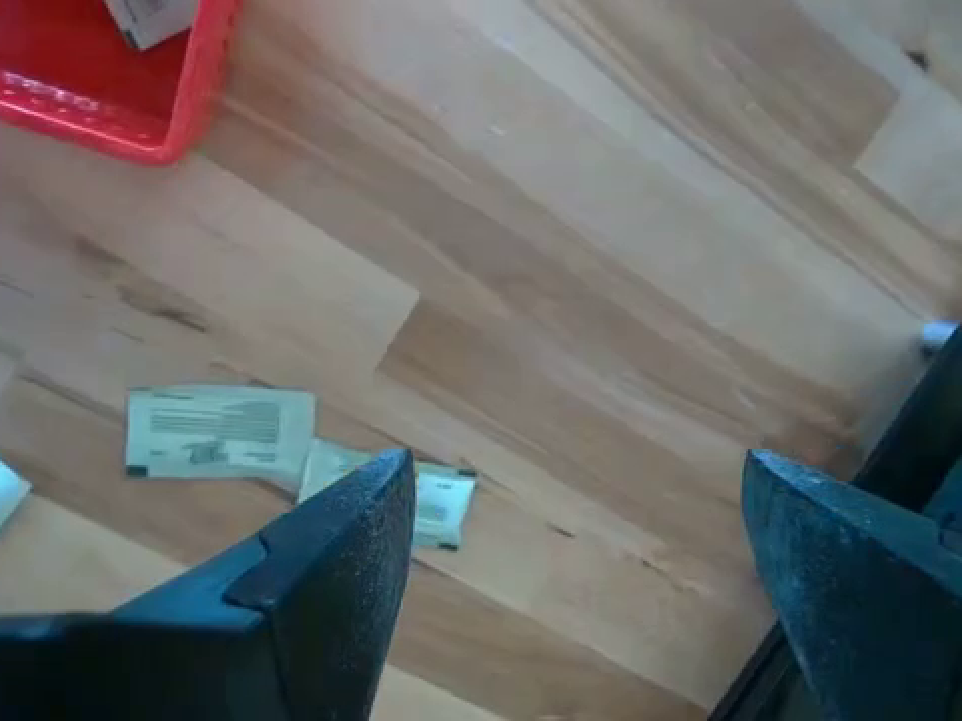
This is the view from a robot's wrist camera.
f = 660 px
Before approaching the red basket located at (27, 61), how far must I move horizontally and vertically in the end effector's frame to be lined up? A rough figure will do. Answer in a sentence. To center the red basket located at (27, 61) on the tool axis, the gripper moves 7 in to the left and 3 in up.
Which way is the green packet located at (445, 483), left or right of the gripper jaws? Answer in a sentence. To bring the tool in line with the green packet located at (445, 483), nudge it left.
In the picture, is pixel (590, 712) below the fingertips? Yes.
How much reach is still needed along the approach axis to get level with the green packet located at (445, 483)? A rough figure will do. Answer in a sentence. Counting only the direction the gripper points, the green packet located at (445, 483) is ahead of the jaw tips by 5 in.
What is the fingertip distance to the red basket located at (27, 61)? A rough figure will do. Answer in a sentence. The separation between the fingertips and the red basket located at (27, 61) measures 9 in.
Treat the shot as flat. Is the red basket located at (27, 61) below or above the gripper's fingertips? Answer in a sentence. In the shot, the red basket located at (27, 61) is above the gripper's fingertips.
